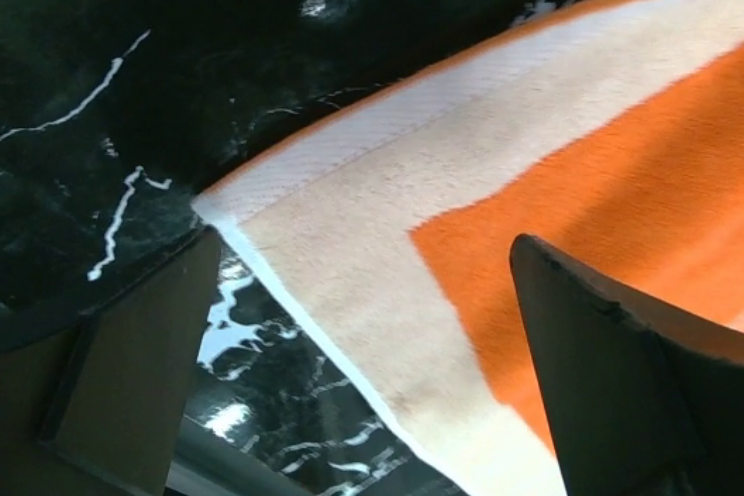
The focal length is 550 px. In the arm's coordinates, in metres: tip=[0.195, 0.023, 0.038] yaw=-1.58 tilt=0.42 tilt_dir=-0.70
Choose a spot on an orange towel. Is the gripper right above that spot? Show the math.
Orange towel: pixel (637, 128)
Where the gripper would land: (340, 192)
Gap right in the picture ≈ 0.105 m
Gap up in the picture ≈ 0.012 m
Picture right, in the arm's axes = (cos(yaw), sin(yaw)) = (cos(-1.58), sin(-1.58)) = (-0.009, -1.000)
Picture up, in the arm's axes = (-sin(yaw), cos(yaw)) = (1.000, -0.009)
Move = gap right * picture right + gap up * picture up = 0.105 * (-0.009, -1.000) + 0.012 * (1.000, -0.009) = (0.011, -0.105) m
Goal = tip + move = (0.195, 0.023) + (0.011, -0.105) = (0.206, -0.082) m
Length of the move = sqrt(0.011^2 + (-0.105)^2) = 0.106 m
Lined up (within 0.02 m)? 0.106 >= 0.02, so no
